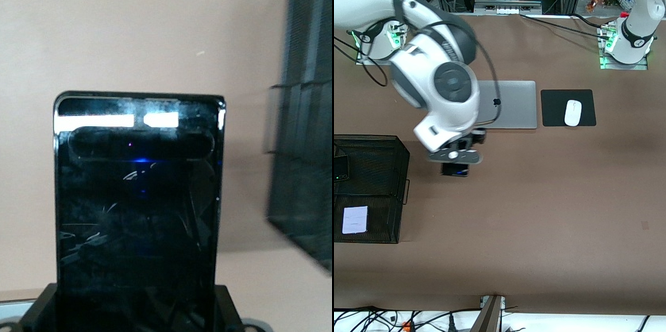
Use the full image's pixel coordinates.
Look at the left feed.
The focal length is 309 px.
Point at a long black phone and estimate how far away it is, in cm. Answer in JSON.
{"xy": [138, 232], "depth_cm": 13.7}
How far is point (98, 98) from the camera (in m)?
0.13
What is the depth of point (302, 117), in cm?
35.2
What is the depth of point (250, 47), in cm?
39.4
